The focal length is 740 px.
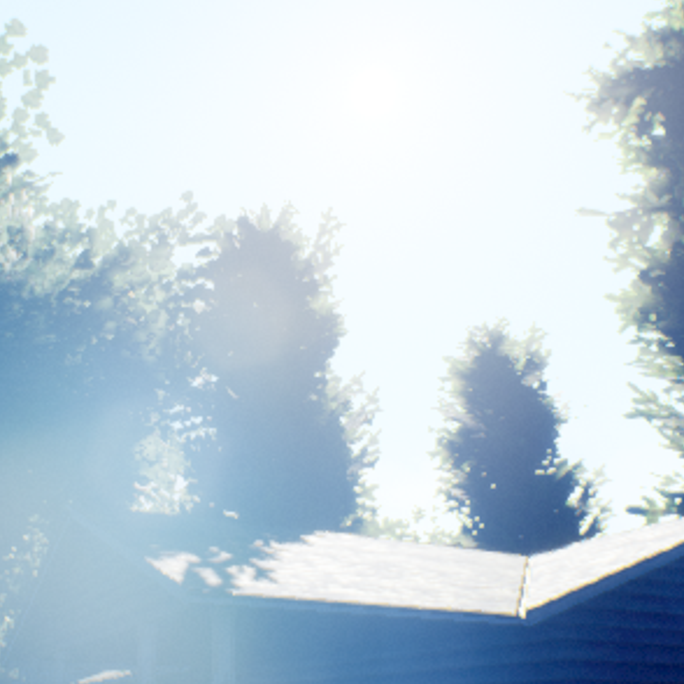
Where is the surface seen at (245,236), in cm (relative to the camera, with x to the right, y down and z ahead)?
(-386, -396, 2840)

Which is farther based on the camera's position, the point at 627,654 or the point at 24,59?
the point at 24,59

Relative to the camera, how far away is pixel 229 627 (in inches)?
310

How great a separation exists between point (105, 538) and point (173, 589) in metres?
2.98

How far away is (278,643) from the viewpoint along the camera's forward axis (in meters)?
12.6

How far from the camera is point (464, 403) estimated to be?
30.9m

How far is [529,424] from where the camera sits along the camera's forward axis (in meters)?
29.6

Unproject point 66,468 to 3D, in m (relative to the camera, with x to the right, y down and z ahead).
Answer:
(-10.53, 4.87, 26.68)

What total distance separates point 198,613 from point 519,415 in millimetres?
21782

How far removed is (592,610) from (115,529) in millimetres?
6784

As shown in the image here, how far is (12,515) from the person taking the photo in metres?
30.2

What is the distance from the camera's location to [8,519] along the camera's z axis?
1169 inches

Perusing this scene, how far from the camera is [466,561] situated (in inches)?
560

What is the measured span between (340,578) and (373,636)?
270 cm

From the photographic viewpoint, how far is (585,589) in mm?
10200

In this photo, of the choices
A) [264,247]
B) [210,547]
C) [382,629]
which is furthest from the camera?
[264,247]

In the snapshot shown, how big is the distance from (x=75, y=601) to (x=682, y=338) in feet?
54.7

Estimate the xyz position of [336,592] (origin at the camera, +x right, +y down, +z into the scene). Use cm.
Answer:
(-12, 290, 855)

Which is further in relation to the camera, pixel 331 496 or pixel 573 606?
pixel 331 496

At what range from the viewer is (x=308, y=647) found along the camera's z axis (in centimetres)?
1345

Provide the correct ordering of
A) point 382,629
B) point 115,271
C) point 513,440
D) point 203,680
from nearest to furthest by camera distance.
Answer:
point 382,629 → point 203,680 → point 115,271 → point 513,440

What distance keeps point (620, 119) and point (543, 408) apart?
1020cm

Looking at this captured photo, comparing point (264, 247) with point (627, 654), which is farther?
point (264, 247)
